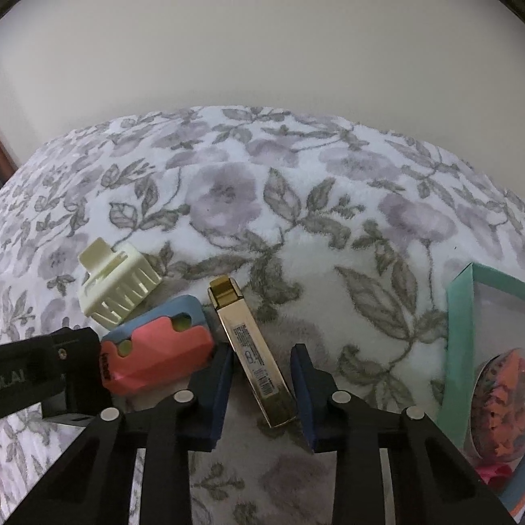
**Starting from the centre of the picture, which direction leads toward the teal-rimmed box located at <453, 418>, left or right?
A) right
B) left**
A)

**If x were measured rightward from the left edge, which of the teal-rimmed box located at <453, 418> and the image centre would have the higher x, the centre or the object?
A) the centre
B) the object**
B)

